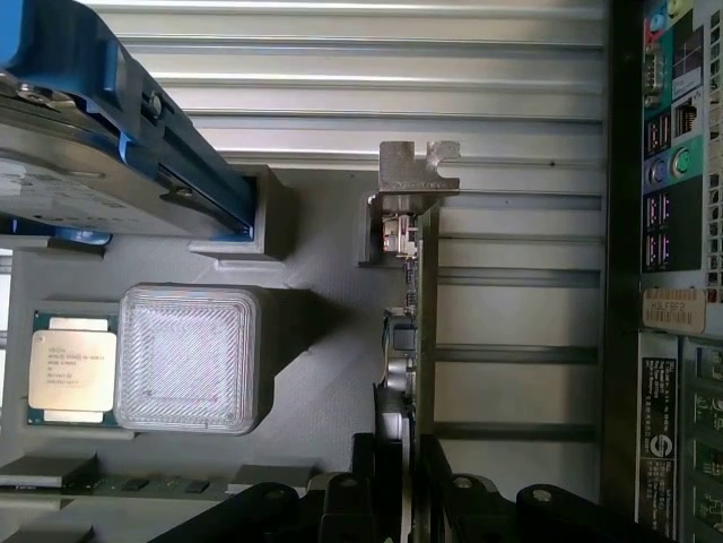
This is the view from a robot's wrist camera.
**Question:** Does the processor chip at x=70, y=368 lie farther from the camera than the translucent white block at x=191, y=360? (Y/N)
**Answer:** Y.

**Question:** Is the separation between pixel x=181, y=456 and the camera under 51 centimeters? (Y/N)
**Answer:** Y.

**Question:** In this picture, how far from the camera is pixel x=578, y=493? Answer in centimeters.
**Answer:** 22.5 centimeters.

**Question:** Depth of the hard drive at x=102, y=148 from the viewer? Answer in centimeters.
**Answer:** 9.9 centimeters.

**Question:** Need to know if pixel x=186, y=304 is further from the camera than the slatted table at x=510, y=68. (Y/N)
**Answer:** N.

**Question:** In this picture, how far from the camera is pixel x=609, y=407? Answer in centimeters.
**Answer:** 20.9 centimeters.

